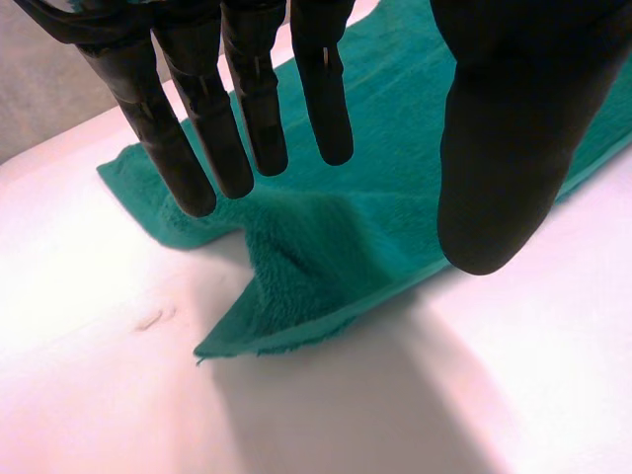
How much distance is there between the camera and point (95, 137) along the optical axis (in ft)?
1.866

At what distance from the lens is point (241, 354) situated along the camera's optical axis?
0.196 m

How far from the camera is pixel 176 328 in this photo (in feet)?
0.718

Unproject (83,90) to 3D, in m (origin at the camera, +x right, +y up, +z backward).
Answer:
(-0.383, 0.246, -0.629)

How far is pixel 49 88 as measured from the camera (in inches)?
24.04

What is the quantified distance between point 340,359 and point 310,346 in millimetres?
17

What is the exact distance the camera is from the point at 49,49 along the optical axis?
586 mm

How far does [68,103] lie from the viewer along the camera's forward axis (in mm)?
631

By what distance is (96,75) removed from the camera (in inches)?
24.59

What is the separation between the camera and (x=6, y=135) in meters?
0.622

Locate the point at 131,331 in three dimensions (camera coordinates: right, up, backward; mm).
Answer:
(-108, -53, -226)

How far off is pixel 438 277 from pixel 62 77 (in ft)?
2.226

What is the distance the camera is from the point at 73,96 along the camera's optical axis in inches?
24.73

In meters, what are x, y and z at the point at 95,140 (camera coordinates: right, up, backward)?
(-0.323, 0.145, -0.561)
